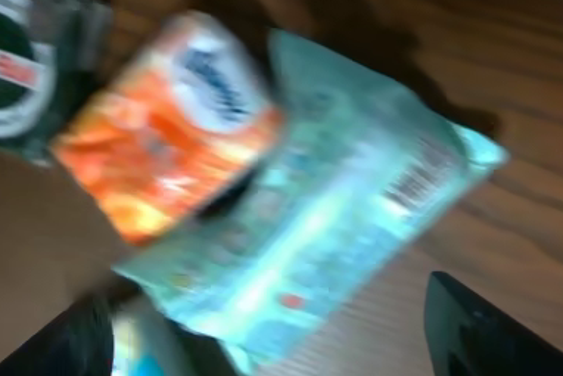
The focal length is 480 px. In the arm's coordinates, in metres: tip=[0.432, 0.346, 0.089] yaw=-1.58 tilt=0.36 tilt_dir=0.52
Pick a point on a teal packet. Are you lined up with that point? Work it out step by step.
Teal packet: pixel (319, 226)
Spot straight below the gripper: (287, 241)
Error right in the image ≈ 0.010 m
Error up in the image ≈ 0.005 m
Image right, in the arm's axes = (cos(yaw), sin(yaw)) = (cos(-1.58), sin(-1.58)) = (-0.009, -1.000)
Image up, in the arm's axes = (-sin(yaw), cos(yaw)) = (1.000, -0.009)
Move = error right · image right + error up · image up = 0.010 · (-0.009, -1.000) + 0.005 · (1.000, -0.009) = (0.005, -0.010) m
Target = tip + move = (0.432, 0.346) + (0.005, -0.010) = (0.437, 0.336) m
Length of the move = √(0.005² + (-0.010)²) = 0.011 m
Lined up (within 0.02 m)? 0.011 < 0.02, so yes
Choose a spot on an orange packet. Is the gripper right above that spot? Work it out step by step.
Orange packet: pixel (161, 129)
Spot straight below the gripper: (287, 241)
Error right in the image ≈ -0.043 m
Error up in the image ≈ 0.034 m
Image right, in the arm's axes = (cos(yaw), sin(yaw)) = (cos(-1.58), sin(-1.58)) = (-0.009, -1.000)
Image up, in the arm's axes = (-sin(yaw), cos(yaw)) = (1.000, -0.009)
Move = error right · image right + error up · image up = -0.043 · (-0.009, -1.000) + 0.034 · (1.000, -0.009) = (0.034, 0.043) m
Target = tip + move = (0.432, 0.346) + (0.034, 0.043) = (0.466, 0.389) m
Length of the move = √(0.034² + 0.043²) = 0.055 m
Lined up (within 0.02 m)? 0.055 ≥ 0.02, so no
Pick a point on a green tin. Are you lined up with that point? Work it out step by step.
Green tin: pixel (0, 55)
Spot straight below the gripper: (287, 241)
Error right in the image ≈ -0.105 m
Error up in the image ≈ 0.059 m
Image right, in the arm's axes = (cos(yaw), sin(yaw)) = (cos(-1.58), sin(-1.58)) = (-0.009, -1.000)
Image up, in the arm's axes = (-sin(yaw), cos(yaw)) = (1.000, -0.009)
Move = error right · image right + error up · image up = -0.105 · (-0.009, -1.000) + 0.059 · (1.000, -0.009) = (0.060, 0.104) m
Target = tip + move = (0.432, 0.346) + (0.060, 0.104) = (0.492, 0.450) m
Length of the move = √(0.060² + 0.104²) = 0.120 m
Lined up (within 0.02 m)? 0.120 ≥ 0.02, so no
